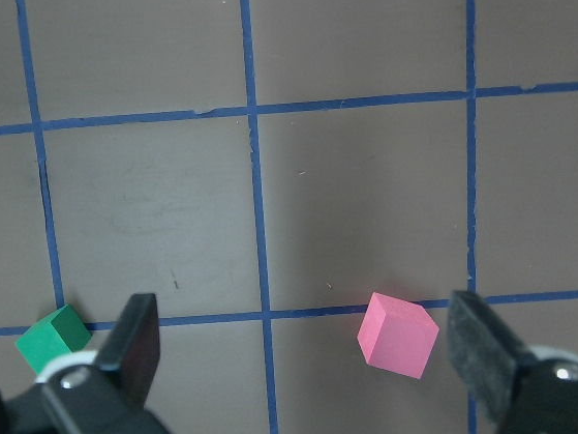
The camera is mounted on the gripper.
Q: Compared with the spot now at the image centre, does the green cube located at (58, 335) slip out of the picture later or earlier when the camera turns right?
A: earlier
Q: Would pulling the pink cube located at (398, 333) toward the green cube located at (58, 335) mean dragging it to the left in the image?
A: yes
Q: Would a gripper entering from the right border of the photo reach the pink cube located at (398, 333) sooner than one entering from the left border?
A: yes
